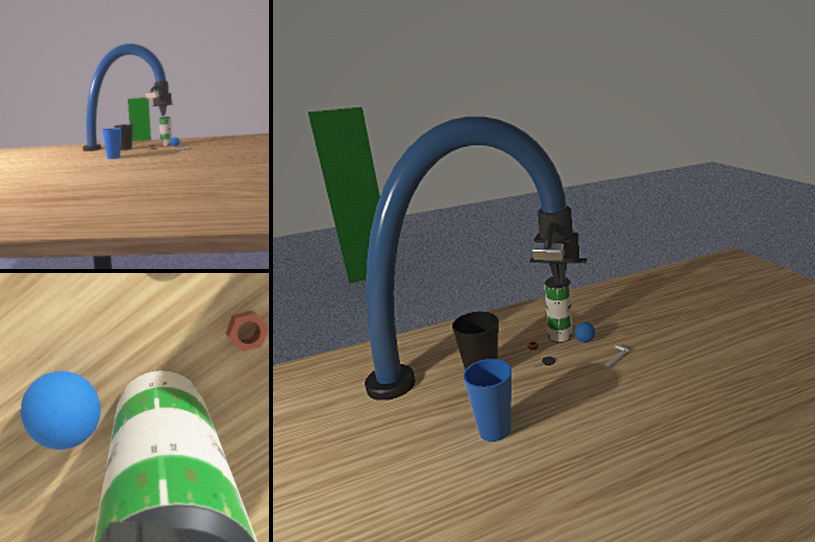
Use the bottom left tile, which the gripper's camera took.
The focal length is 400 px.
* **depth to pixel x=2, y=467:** 262 millimeters
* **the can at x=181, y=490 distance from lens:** 121 millimeters
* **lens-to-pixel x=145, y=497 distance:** 120 millimeters
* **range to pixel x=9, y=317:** 224 millimeters
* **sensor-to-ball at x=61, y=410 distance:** 201 millimeters
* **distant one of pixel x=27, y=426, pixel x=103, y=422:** Pixel x=103, y=422
